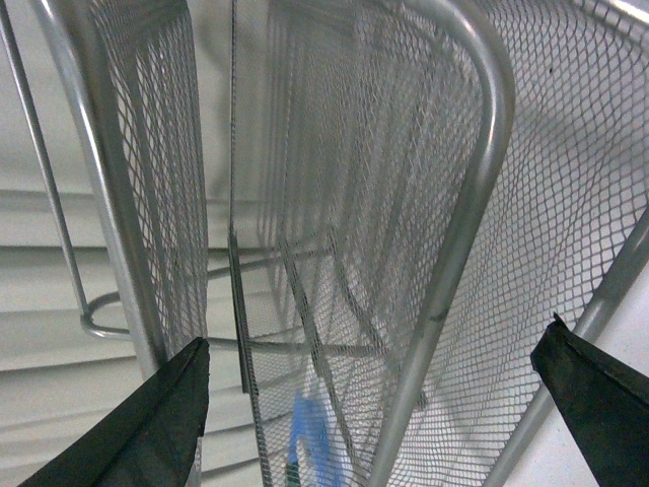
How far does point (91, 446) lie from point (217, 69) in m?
0.383

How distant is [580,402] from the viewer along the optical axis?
0.284 ft

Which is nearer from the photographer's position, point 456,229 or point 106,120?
point 106,120

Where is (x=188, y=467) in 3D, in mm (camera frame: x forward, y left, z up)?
(88, 30, -48)

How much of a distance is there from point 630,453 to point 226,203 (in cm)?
41.6

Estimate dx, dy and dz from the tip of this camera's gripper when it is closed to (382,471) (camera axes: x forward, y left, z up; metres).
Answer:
(0.038, -0.012, -0.055)

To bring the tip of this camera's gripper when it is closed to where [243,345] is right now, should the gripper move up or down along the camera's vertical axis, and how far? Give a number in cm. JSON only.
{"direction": "down", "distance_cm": 5.3}

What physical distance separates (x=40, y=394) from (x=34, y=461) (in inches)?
5.48

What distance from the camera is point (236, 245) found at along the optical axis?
44.1cm

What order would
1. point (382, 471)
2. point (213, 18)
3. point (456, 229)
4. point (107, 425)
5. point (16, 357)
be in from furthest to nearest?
point (16, 357), point (213, 18), point (382, 471), point (456, 229), point (107, 425)

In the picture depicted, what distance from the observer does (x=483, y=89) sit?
0.254 ft

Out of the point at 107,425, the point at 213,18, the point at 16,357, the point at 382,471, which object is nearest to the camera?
the point at 107,425

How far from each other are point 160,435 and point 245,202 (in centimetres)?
39.3

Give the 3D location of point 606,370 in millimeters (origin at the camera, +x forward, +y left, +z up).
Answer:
(80, -56, -24)

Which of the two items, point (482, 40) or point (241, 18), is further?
point (241, 18)

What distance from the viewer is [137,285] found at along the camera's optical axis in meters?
0.087

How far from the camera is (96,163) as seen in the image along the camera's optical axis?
0.071 m

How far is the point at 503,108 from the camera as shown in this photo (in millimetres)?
77

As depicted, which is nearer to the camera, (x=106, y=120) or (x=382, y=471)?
(x=106, y=120)

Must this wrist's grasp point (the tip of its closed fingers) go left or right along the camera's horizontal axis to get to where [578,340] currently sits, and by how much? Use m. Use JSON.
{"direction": "right", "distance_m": 0.049}

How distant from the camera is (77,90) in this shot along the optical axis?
6.6 centimetres

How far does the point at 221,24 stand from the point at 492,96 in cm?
35.7

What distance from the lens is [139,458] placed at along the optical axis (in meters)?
0.069

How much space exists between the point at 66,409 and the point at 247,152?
0.443 meters

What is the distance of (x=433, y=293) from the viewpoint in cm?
10.0

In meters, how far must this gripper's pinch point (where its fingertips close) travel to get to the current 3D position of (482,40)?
0.070

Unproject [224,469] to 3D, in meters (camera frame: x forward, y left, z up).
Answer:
(0.766, 0.192, -0.422)
